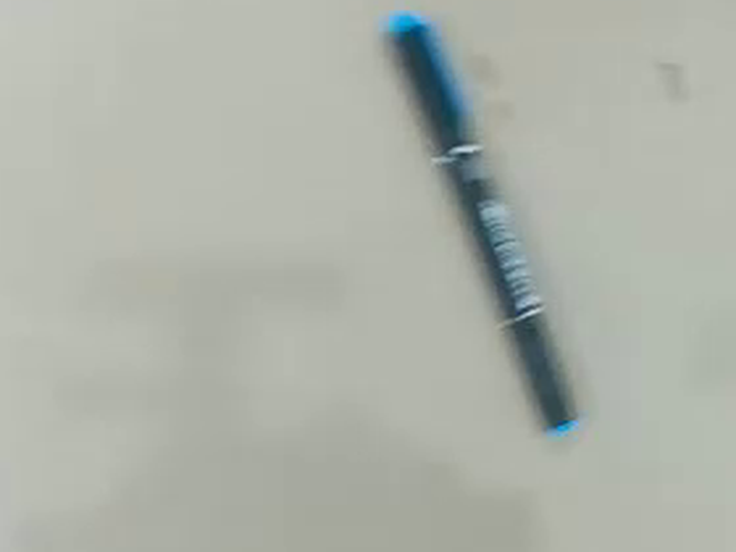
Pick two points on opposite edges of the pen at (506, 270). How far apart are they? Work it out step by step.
True size ≈ 13.2 cm
Edge pixels: (400, 13), (572, 428)
Apparent size = √((572 - 400)² + (428 - 13)²) = 449 px
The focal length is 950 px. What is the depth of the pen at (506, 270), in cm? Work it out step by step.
Distance from the camera = focal length · true size / apparent size = 950 · 13.2 / 449 = 27.9 cm
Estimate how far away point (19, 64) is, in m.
0.29
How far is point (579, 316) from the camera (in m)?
0.27
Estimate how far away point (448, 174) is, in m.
0.28
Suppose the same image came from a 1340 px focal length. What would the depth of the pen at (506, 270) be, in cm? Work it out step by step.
Distance from the camera = focal length · true size / apparent size = 1340 · 13.2 / 449 = 39.4 cm
